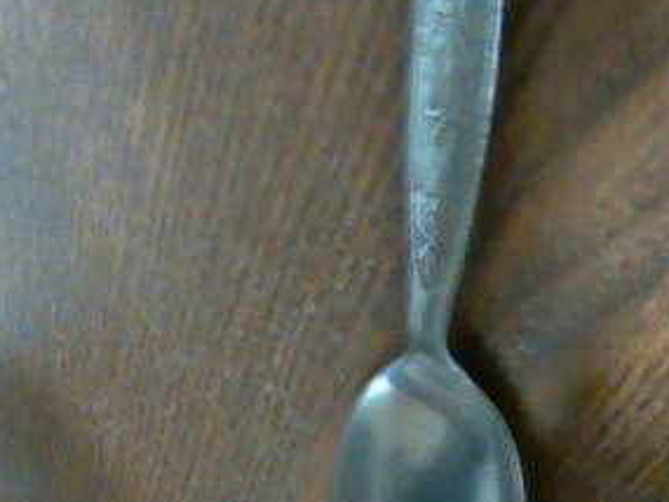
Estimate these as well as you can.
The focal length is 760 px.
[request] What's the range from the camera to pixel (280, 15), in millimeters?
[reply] 92mm.
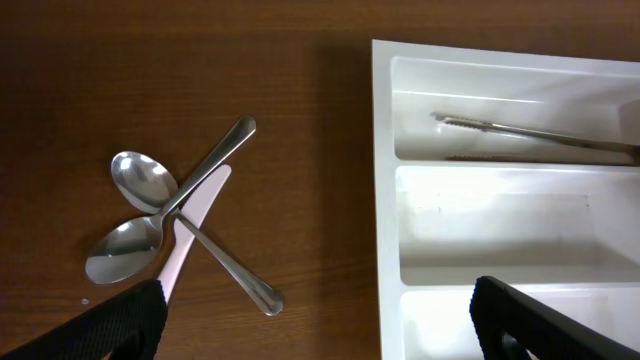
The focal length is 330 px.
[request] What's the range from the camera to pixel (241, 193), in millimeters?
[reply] 303mm.
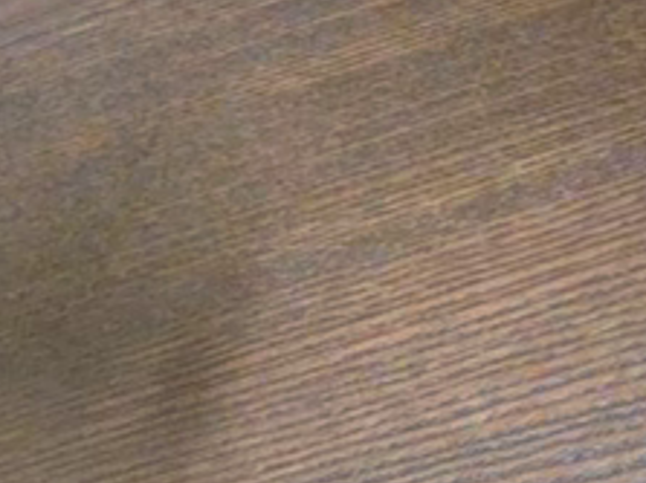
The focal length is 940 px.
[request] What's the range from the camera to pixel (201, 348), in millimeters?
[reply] 222mm.
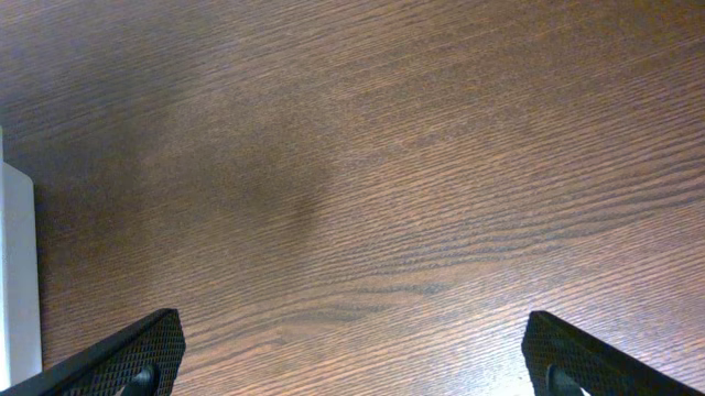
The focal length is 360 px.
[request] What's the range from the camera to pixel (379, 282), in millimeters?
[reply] 212mm.
